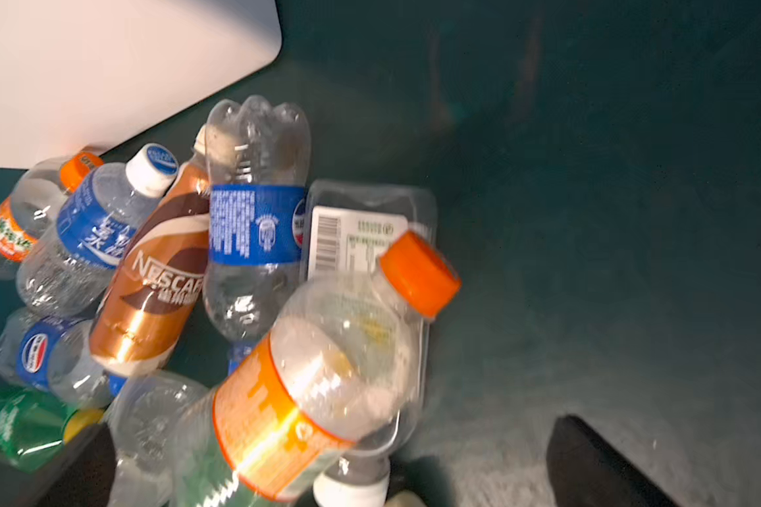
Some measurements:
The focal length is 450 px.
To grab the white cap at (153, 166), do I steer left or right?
My answer: left.

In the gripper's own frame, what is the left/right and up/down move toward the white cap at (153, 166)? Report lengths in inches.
The gripper should go 4.2 in left and 1.2 in down.

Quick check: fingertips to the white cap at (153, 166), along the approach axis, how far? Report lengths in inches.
8.5 in from the fingertips.

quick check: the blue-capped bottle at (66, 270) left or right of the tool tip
Left, judging by the image.

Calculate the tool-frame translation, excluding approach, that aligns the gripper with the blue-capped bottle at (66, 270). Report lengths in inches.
You'd move 7.2 in left and 4.2 in down.

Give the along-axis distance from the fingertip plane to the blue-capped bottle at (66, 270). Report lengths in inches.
8.3 in forward.

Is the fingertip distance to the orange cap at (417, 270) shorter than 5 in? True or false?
True

